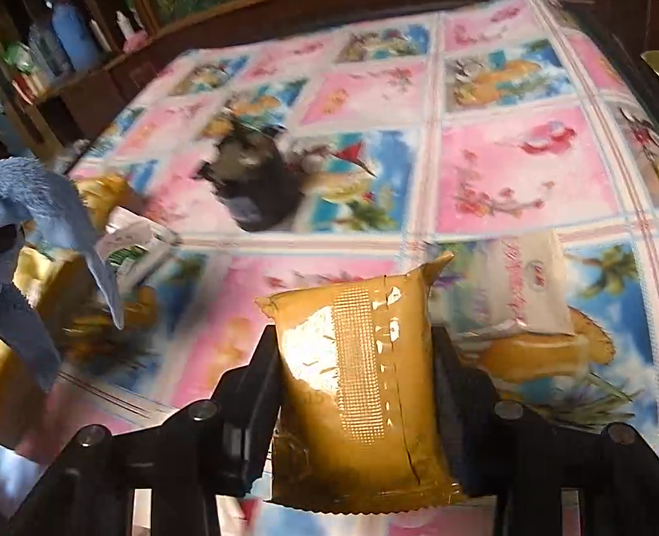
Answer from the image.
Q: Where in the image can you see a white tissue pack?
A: column 526, row 287
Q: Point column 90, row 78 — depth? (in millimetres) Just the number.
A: 1328
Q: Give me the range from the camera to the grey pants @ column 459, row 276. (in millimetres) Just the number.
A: no grey pants in this image
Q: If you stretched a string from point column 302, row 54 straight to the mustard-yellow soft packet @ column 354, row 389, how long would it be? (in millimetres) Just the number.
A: 554
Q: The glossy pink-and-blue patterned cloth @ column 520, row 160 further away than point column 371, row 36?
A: no
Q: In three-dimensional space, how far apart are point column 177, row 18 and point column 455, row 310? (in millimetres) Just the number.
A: 1606
